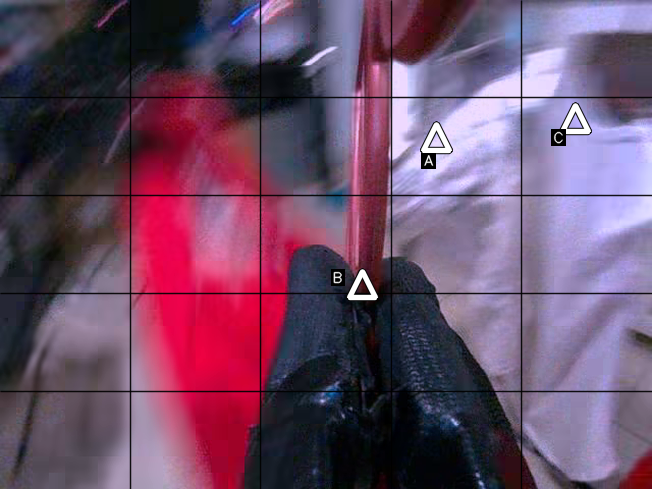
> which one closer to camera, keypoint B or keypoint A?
keypoint B
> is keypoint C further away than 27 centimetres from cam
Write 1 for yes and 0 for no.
1
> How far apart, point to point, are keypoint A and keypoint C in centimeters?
17.4
